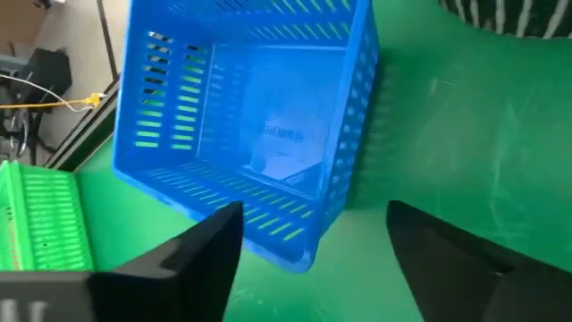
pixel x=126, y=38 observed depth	17 cm
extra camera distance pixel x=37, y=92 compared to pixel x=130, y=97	232 cm
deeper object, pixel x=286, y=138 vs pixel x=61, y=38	pixel x=61, y=38
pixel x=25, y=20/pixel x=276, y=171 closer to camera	pixel x=276, y=171
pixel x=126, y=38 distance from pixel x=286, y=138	11 cm
